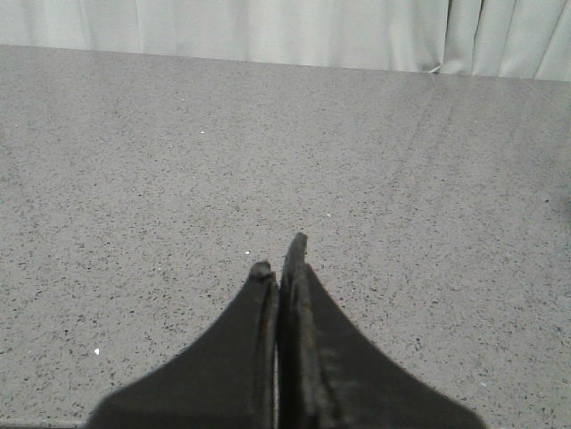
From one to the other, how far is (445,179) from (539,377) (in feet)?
0.818

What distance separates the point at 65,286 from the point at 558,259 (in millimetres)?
419

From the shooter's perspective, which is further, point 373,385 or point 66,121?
point 66,121

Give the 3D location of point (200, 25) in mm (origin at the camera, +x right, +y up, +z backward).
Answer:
(-147, 289, -753)

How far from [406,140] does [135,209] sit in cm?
35.2

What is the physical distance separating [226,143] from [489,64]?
52.2 centimetres

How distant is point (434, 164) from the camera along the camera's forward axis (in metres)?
0.529

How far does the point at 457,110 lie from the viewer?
0.671 m

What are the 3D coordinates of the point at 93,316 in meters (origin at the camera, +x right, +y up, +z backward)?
(-0.137, -0.087, -0.314)

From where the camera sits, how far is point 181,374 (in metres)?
0.066

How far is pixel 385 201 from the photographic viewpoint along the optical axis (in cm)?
45.7

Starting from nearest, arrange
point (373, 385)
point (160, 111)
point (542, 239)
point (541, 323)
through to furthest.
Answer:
point (373, 385)
point (541, 323)
point (542, 239)
point (160, 111)

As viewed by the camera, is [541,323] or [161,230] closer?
[541,323]

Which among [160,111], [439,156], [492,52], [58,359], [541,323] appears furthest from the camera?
[492,52]

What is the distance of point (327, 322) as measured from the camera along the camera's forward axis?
87 millimetres

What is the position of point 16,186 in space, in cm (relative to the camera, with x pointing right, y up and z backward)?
(-26.6, 0.8, -43.5)

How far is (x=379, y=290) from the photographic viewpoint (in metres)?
0.353

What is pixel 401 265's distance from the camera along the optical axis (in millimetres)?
378

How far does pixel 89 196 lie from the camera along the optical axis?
0.430 m

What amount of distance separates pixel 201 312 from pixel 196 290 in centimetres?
2.2

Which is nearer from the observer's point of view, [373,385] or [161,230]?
[373,385]

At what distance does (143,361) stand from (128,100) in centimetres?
42.9

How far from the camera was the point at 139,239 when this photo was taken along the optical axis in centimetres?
38.3
